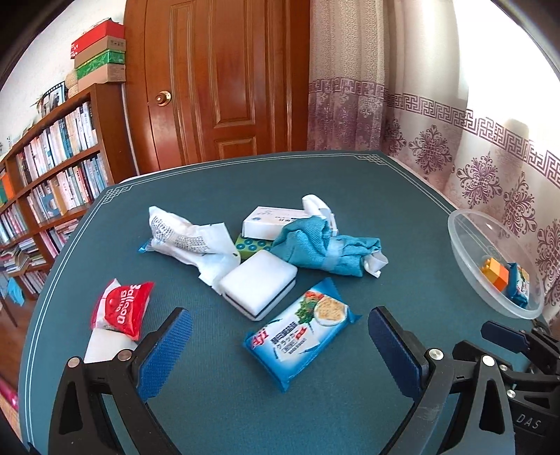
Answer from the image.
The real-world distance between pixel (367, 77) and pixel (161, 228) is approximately 61.2 centimeters.
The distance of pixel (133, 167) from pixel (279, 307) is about 104.1 centimeters.
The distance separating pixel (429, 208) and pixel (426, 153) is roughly 25.8 centimeters.
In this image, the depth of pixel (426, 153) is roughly 45.8 centimeters.
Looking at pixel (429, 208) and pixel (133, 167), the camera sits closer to pixel (429, 208).
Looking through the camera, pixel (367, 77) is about 42.2 centimeters away.
